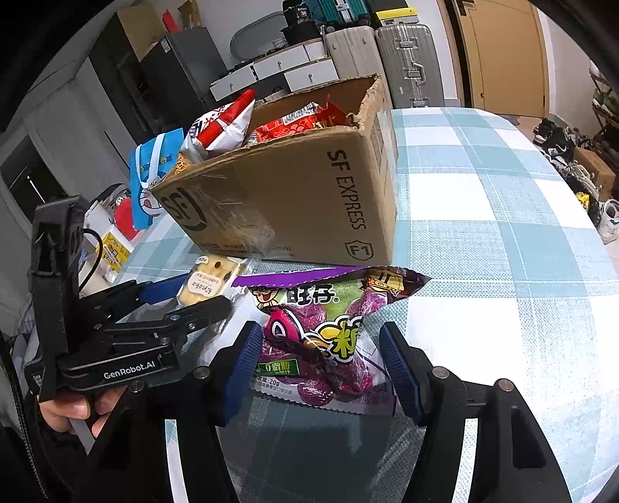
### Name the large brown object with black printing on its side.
Cardboard box

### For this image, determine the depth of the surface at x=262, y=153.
Close to 12.7 cm.

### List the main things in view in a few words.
Snack packets, cardboard box, tablecloth, robot gripper, suitcases, shoes, door

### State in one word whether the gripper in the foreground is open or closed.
Open

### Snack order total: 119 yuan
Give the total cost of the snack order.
119 yuan

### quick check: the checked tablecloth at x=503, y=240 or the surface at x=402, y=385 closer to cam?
Pretty sure it's the surface at x=402, y=385.

